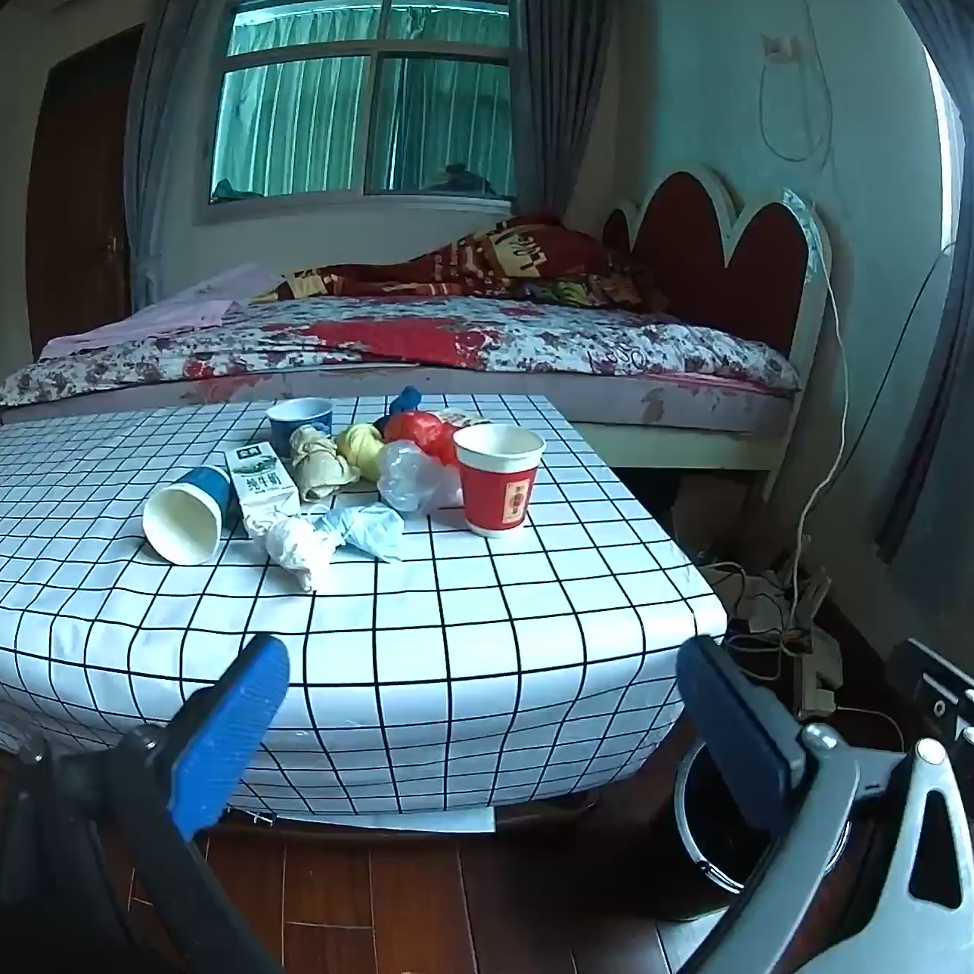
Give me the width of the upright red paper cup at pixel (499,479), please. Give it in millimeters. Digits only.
61
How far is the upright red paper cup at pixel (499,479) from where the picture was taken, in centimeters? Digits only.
35.2
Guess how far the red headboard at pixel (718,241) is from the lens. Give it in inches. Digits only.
43.3
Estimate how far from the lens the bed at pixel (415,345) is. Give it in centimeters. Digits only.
75.7
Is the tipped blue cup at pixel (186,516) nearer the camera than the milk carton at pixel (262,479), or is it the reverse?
tipped blue cup
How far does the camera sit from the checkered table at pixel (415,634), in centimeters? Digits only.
28.4
